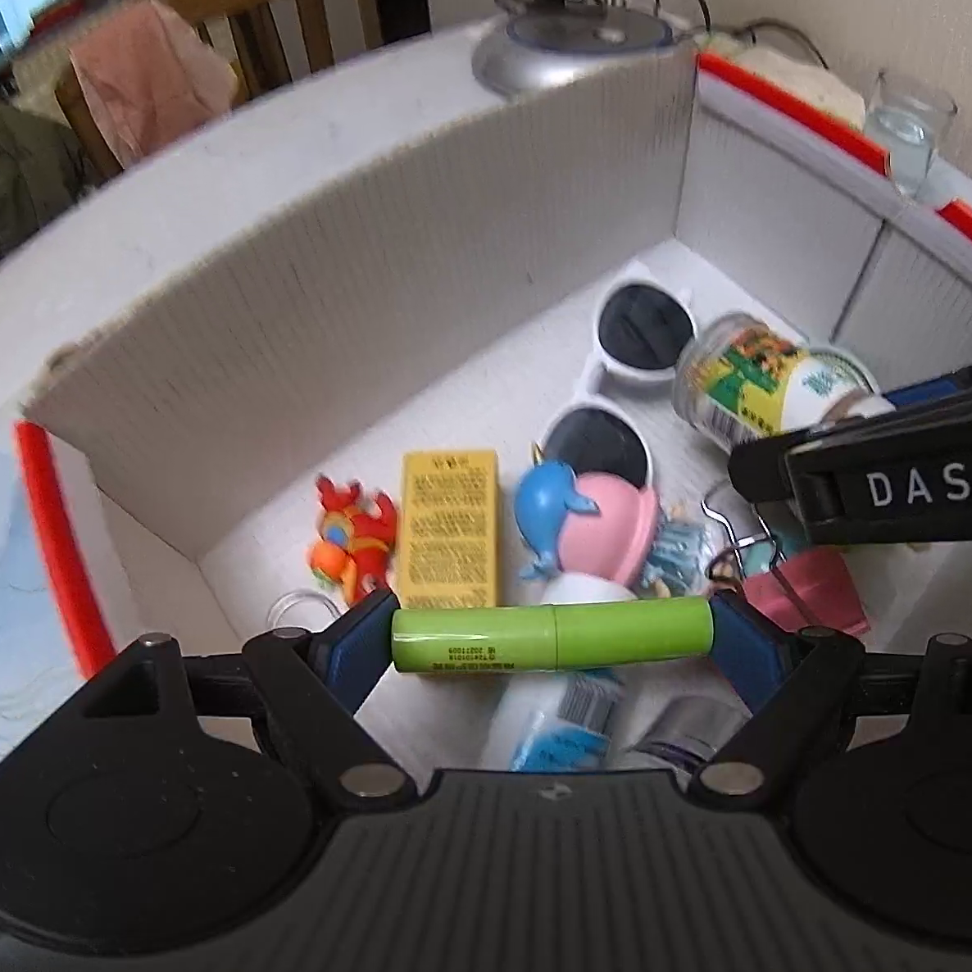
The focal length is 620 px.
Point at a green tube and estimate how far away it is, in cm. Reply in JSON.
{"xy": [657, 629], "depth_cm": 13.5}
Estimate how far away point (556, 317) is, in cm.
26.9
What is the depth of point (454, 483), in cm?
19.5
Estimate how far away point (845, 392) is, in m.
0.162
